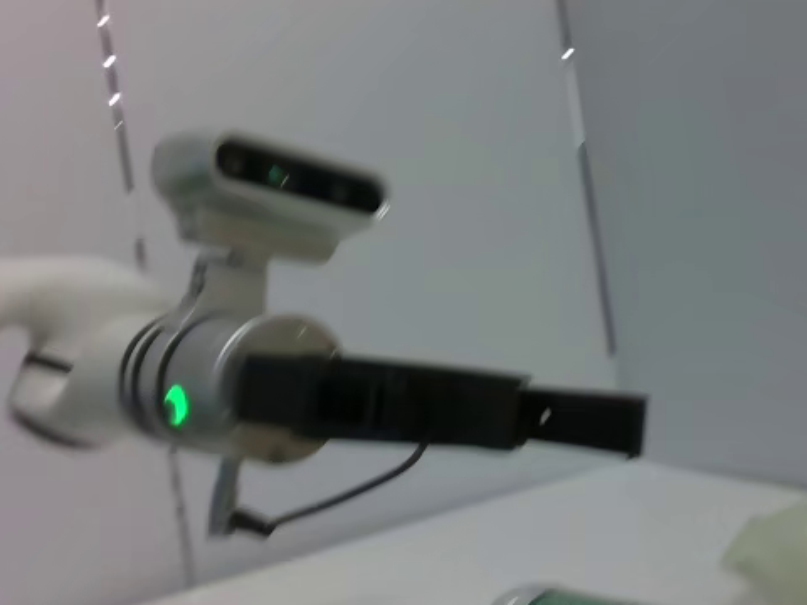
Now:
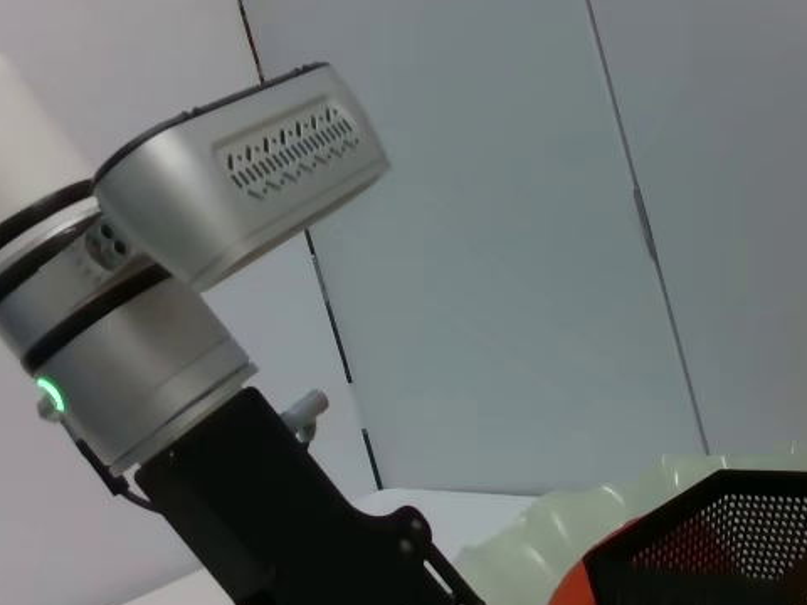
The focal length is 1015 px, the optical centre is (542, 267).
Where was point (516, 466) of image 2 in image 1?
[780, 454]
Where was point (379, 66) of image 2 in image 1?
[687, 48]
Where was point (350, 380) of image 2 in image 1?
[613, 350]
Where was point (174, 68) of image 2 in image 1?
[491, 40]
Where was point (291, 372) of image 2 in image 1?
[563, 335]
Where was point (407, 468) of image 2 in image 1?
[663, 441]
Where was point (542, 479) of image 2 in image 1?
[806, 471]
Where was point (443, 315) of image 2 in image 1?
[720, 296]
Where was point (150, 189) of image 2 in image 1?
moved
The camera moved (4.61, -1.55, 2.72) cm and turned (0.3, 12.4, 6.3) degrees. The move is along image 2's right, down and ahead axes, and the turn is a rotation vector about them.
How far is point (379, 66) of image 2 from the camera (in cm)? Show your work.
Same point in image 1: (687, 48)
Lens distortion: small
Without the rotation = (687, 48) rotated by (-0.3, -12.4, -6.3) degrees = (442, 52)
Shift in x = 442 − 379 = 63 px
Pixels from centre = 442 − 542 = -100 px
Depth = (focal length × move right − pixels from centre × move ahead) ÷ shift = (1015 × 4.61 − (-100) × 2.72) ÷ 63 = (4679.15 − (-272)) ÷ 63 = 4951.15 ÷ 63 = 78.6 cm
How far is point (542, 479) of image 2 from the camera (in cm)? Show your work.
Same point in image 1: (806, 471)
Lens distortion: small
Without the rotation = (806, 471) rotated by (-0.3, -12.4, -6.3) degrees = (601, 452)
Shift in x = 601 − 542 = 59 px
Pixels from centre = 601 − 542 = 59 px
Depth = (focal length × move right − pixels from centre × move ahead) ÷ shift = (1015 × 4.61 − 59 × 2.72) ÷ 59 = (4679.15 − 160.48) ÷ 59 = 4518.67 ÷ 59 = 76.6 cm
